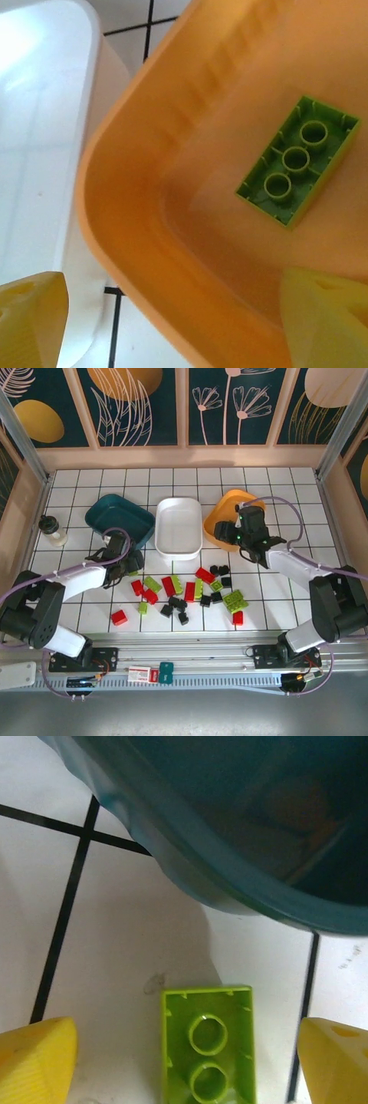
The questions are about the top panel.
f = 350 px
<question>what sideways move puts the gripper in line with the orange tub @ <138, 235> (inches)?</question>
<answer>left 0.6 inches</answer>
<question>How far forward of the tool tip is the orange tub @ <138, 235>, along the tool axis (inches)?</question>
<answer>3.3 inches</answer>
